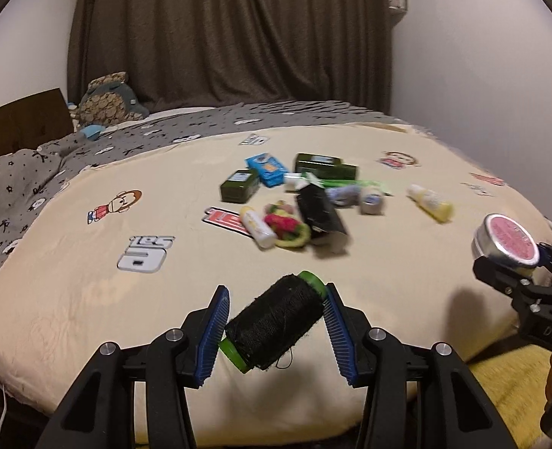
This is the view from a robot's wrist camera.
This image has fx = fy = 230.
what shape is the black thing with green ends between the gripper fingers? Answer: It's roughly a cylinder.
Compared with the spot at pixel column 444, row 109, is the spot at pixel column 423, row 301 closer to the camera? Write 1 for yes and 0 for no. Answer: 1
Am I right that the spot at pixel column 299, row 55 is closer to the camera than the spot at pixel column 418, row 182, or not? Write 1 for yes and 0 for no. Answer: 0
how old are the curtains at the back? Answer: can't tell from a photo
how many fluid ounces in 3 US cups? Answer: 3 US cups is 24 US fluid ounces.
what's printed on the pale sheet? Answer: cartoon characters and lettering
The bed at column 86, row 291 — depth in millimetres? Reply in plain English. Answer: The z-distance from the camera to the bed at column 86, row 291 is 193 millimeters.
